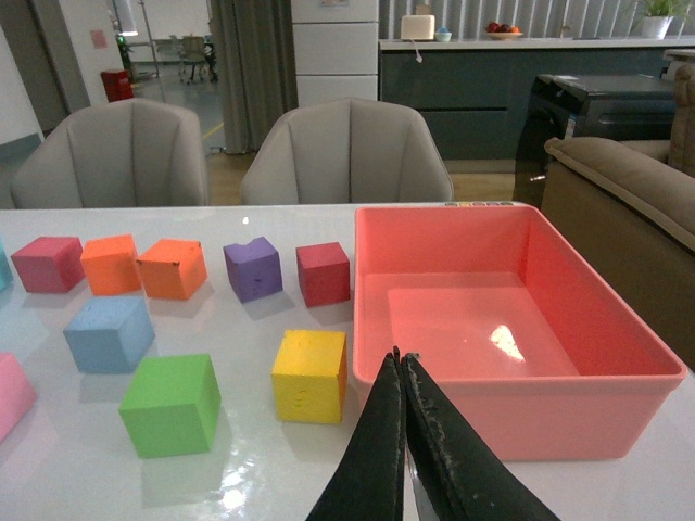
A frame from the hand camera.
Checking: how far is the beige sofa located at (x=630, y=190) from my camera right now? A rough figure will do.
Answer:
123 cm.
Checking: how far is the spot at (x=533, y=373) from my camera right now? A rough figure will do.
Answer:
46 cm.
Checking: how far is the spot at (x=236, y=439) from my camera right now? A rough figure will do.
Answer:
40 cm.
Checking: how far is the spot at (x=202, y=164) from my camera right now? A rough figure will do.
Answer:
103 cm.
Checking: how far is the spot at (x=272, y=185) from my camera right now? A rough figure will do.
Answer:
100 cm.
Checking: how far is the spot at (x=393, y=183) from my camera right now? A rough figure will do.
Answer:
105 cm.
